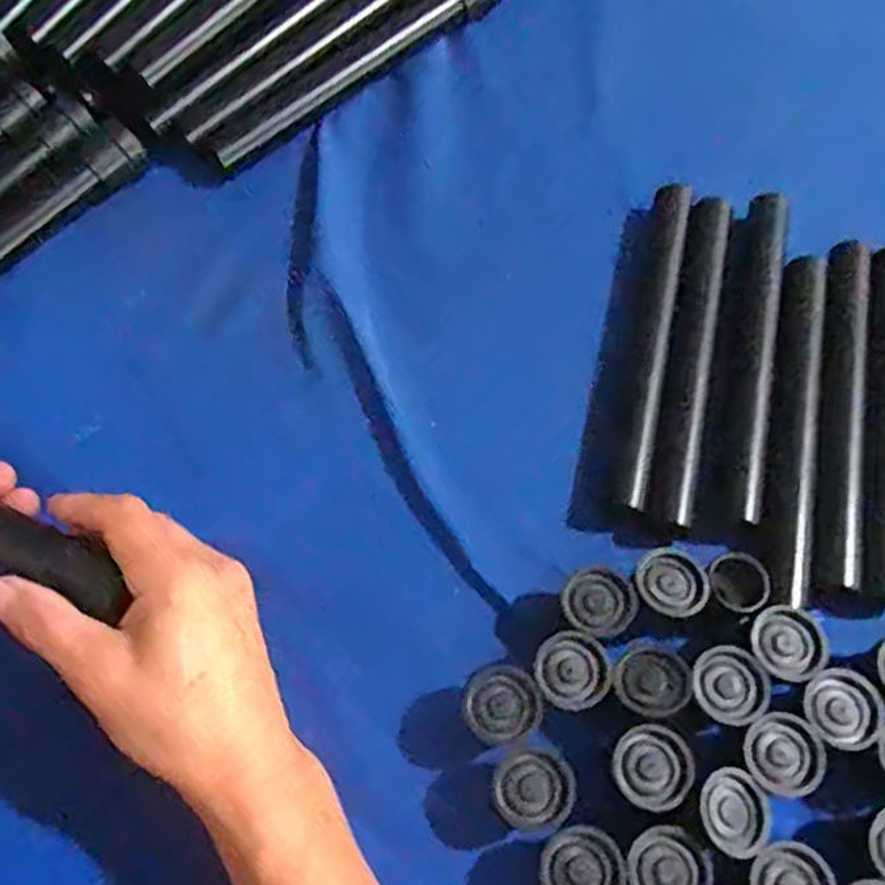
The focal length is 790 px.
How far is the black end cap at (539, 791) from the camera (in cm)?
35.3
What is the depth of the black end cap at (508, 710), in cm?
36.8
